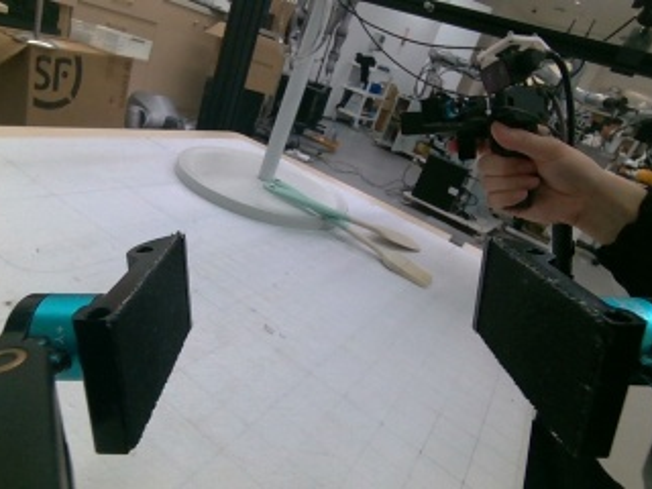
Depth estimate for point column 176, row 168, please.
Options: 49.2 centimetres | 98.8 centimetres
49.2 centimetres
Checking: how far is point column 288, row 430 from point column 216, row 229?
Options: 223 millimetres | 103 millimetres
223 millimetres
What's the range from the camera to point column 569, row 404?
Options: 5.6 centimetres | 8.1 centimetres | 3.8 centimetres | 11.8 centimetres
8.1 centimetres
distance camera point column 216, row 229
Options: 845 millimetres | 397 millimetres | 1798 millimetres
397 millimetres
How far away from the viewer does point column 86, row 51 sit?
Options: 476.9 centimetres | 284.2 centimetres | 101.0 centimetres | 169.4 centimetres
169.4 centimetres
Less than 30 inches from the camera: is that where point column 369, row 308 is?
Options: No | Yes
Yes
